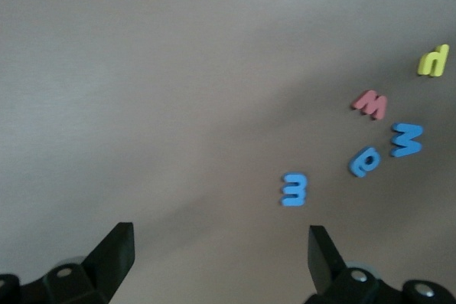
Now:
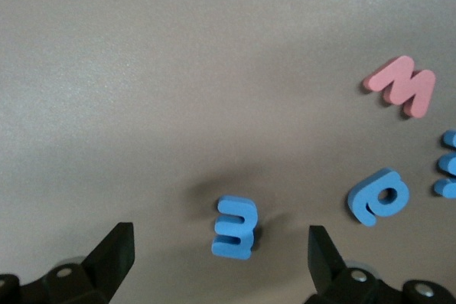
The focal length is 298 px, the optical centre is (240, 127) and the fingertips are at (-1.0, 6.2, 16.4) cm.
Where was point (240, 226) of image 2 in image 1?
[297, 187]
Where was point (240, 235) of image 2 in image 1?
[298, 192]
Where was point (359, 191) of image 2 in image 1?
[355, 160]
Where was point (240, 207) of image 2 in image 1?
[296, 177]
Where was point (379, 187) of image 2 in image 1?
[365, 156]
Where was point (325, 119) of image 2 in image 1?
[333, 125]
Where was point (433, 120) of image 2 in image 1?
[387, 119]
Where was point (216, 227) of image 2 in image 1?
[284, 190]
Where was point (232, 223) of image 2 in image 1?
[293, 186]
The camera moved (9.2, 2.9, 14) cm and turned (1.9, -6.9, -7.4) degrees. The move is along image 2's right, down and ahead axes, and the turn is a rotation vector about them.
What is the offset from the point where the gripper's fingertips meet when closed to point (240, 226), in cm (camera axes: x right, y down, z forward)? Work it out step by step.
In image 1: (297, 187)
Lens distortion: small
Without the rotation = (297, 187) rotated by (-1.9, 6.9, 7.4) degrees = (326, 209)
Disparity in x = 326 - 240 = 86 px
Pixels from centre = 326 - 240 = 86 px
Depth = (focal length * move right - pixels from centre * move ahead) / disparity = (298 * 9.2 - 86 * 14) / 86 = (2741.6 - 1204) / 86 = 1537.6 / 86 = 17.9 cm
Right of the camera = (x - centre x) * depth / focal length = (240 - 240) * 17.9 / 298 = 0.0 cm
Down from the camera = (y - centre y) * depth / focal length = (226 - 127) * 17.9 / 298 = 5.9 cm
From the fingertips = (right, down, depth) - fingertips = (0.0, 5.9, 17.9) - (-1.0, 6.2, 16.4) = (1.0, -0.3, 1.5) cm
Would closing now pinch that exact spot? maybe
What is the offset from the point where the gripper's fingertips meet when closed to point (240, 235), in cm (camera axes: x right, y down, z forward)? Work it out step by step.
In image 1: (298, 192)
Lens distortion: small
Without the rotation = (298, 192) rotated by (-1.9, 6.9, 7.4) degrees = (327, 214)
Disparity in x = 327 - 240 = 87 px
Pixels from centre = 327 - 240 = 87 px
Depth = (focal length * move right - pixels from centre * move ahead) / disparity = (298 * 9.2 - 87 * 14) / 87 = (2741.6 - 1218) / 87 = 1523.6 / 87 = 17.5 cm
Right of the camera = (x - centre x) * depth / focal length = (240 - 240) * 17.5 / 298 = 0.0 cm
Down from the camera = (y - centre y) * depth / focal length = (235 - 127) * 17.5 / 298 = 6.3 cm
From the fingertips = (right, down, depth) - fingertips = (0.0, 6.3, 17.5) - (-1.0, 6.2, 16.4) = (1.0, 0.1, 1.1) cm
Would closing now pinch that exact spot? maybe
